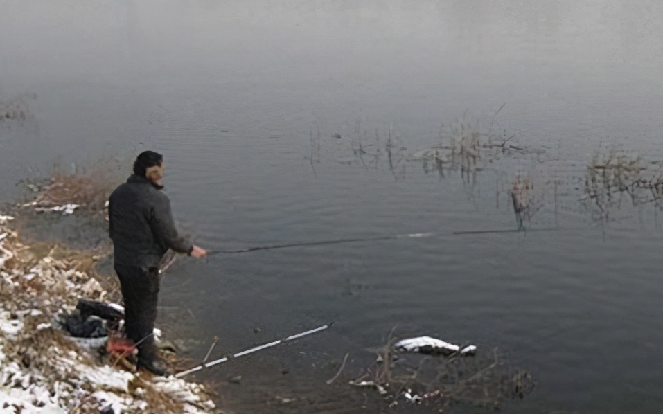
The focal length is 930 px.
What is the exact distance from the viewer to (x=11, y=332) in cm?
811

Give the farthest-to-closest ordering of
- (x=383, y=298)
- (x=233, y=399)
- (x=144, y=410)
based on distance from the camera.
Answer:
1. (x=383, y=298)
2. (x=233, y=399)
3. (x=144, y=410)

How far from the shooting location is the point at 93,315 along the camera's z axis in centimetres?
917

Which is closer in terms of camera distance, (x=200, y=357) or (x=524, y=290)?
(x=200, y=357)

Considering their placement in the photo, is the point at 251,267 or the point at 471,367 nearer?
the point at 471,367

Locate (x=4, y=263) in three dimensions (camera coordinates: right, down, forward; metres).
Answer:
(-3.40, 0.59, 9.80)

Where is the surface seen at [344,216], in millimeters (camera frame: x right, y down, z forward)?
(203, 143, 14254)

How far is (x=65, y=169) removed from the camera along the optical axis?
1630cm

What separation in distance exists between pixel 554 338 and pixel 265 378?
3.29 metres

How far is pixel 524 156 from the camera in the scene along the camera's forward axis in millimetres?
16685

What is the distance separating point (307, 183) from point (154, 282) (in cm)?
731

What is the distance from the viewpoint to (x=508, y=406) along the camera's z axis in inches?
354

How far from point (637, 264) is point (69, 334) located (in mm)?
7478

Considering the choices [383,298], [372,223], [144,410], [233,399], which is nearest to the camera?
[144,410]

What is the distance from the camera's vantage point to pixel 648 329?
10547 mm

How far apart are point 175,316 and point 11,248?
215 centimetres

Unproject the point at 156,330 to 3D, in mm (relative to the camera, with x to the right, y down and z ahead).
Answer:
(-1807, 1275, 9674)

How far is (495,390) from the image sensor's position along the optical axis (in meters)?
9.23

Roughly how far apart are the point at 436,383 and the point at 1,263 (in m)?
4.63

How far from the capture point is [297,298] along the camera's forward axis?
446 inches

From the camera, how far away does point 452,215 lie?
14125mm

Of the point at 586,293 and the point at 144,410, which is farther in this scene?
the point at 586,293

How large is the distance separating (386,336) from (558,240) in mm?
3914
